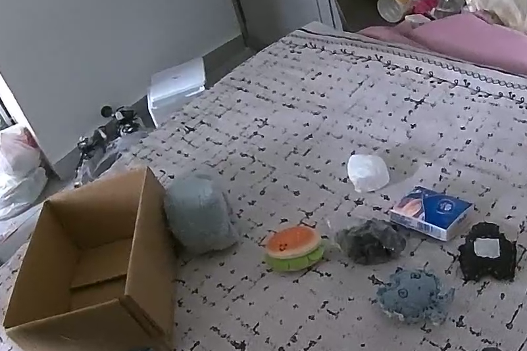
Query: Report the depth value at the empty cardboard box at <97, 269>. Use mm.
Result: 560 millimeters.
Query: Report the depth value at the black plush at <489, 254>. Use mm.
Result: 433 millimeters.
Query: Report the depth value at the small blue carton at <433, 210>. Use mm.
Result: 472 millimeters.
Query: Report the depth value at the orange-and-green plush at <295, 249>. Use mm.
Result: 473 millimeters.
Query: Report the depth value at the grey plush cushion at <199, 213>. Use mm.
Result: 503 millimeters.
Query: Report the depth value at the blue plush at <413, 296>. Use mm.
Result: 418 millimeters.
